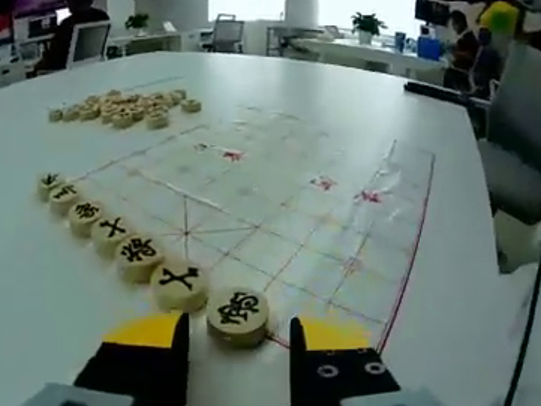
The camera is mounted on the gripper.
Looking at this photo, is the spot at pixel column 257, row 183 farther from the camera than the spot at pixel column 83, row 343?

yes

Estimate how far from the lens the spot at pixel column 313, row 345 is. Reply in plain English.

The depth is 9.0 centimeters.

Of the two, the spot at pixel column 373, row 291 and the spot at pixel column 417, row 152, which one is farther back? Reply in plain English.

The spot at pixel column 417, row 152 is further away.

